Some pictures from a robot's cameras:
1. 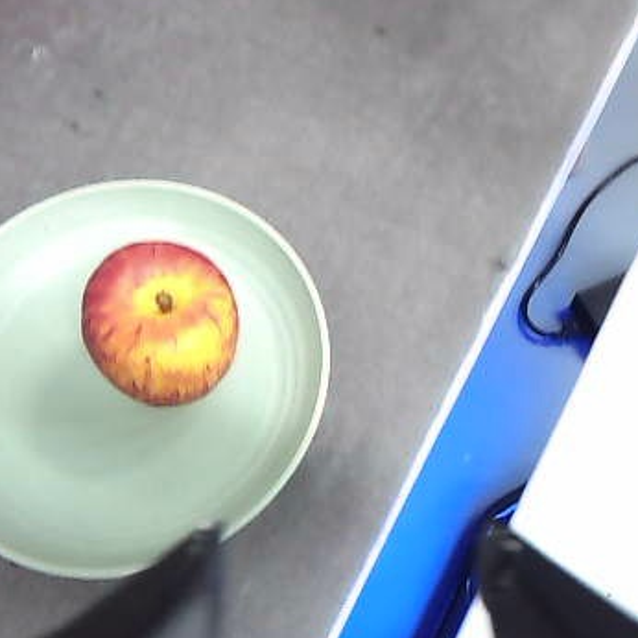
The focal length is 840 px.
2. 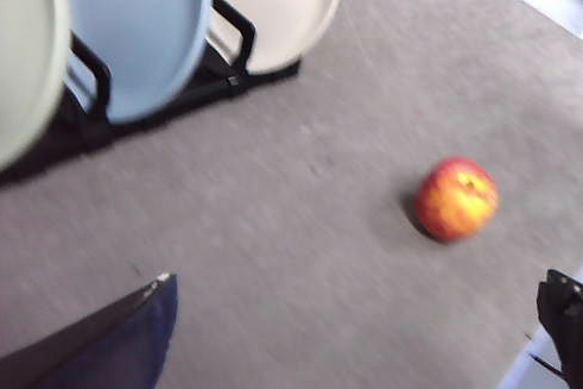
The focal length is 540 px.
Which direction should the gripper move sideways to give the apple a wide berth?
Left.

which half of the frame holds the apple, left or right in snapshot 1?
Left.

